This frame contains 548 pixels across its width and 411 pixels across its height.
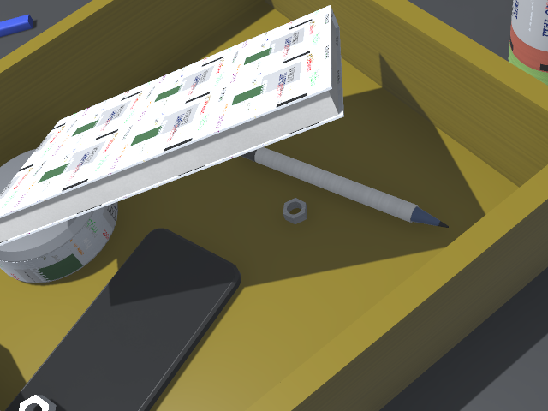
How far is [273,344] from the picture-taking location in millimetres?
370

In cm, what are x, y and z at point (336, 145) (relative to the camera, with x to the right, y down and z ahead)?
(3.9, -3.8, 43.7)

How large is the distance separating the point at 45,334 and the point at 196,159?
0.166 metres

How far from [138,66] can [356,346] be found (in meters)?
0.292

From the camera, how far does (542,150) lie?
35.2 centimetres

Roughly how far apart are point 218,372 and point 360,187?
0.131 m

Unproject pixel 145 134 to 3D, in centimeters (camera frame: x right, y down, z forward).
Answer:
(-6.2, -3.4, 33.9)

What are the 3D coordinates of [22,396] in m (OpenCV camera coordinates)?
(-0.136, 0.103, 0.374)

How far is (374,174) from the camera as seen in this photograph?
0.419 m

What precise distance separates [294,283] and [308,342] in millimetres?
36

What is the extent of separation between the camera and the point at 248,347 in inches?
14.66

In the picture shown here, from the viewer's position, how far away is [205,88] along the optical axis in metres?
0.362

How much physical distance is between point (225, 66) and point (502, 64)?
0.471 ft

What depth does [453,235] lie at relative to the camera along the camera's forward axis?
0.385 m

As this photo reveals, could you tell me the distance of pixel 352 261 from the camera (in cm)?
38.9

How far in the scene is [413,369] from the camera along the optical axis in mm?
335

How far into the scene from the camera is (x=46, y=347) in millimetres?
398
